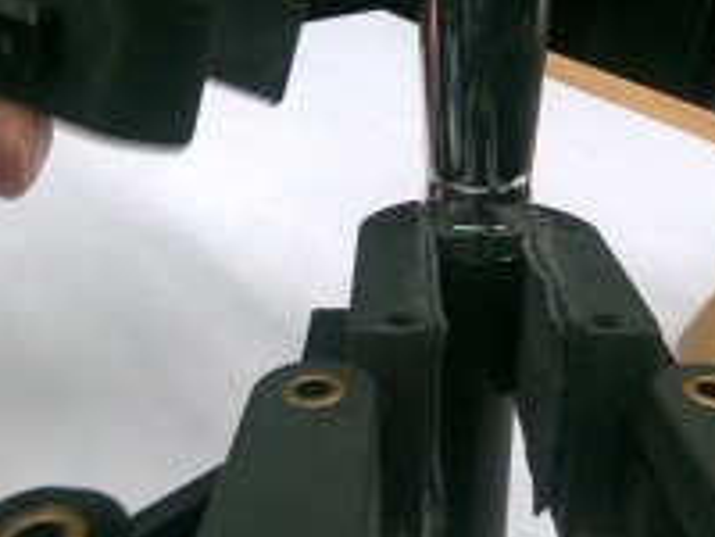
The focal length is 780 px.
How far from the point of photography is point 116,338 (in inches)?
10.44

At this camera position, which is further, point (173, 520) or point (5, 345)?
point (5, 345)

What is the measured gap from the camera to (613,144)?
41.6cm

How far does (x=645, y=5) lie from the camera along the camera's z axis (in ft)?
4.48

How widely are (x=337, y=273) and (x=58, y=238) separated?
0.367 feet

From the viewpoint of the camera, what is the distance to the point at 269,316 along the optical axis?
27.8 cm

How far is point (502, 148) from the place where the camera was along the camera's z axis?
0.264ft

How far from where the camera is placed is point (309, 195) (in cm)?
35.5

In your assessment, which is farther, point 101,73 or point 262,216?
point 262,216

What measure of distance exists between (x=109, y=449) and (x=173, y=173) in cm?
17.1

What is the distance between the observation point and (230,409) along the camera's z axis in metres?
0.24

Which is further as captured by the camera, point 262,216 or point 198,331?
point 262,216

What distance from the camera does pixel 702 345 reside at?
9.09 inches

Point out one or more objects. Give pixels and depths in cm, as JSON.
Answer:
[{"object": "brush", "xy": [487, 41], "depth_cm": 7.8}]

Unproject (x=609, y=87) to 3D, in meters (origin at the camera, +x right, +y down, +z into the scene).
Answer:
(0.182, -0.130, 0.545)

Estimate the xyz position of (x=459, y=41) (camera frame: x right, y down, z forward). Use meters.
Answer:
(0.011, -0.023, 0.079)

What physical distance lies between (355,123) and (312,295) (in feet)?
0.53

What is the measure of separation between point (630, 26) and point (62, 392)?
1373 millimetres
